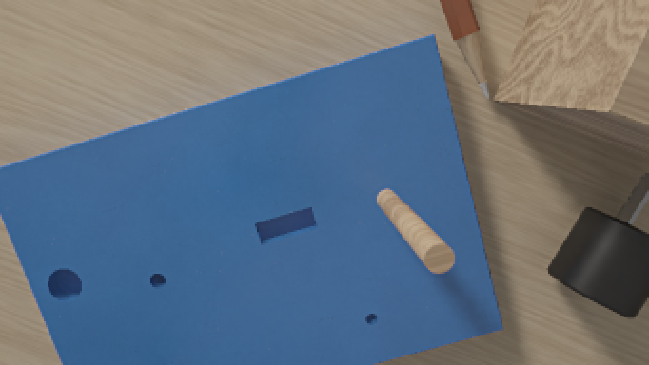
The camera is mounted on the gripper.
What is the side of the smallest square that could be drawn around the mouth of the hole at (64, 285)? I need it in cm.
1.2
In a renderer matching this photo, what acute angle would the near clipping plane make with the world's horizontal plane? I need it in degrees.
11
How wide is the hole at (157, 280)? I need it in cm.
0.5
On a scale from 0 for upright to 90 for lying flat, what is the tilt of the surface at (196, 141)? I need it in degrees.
90
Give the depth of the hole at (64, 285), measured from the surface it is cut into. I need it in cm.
0.7
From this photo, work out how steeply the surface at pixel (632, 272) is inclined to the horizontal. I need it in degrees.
0
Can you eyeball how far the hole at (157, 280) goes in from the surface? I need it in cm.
0.4
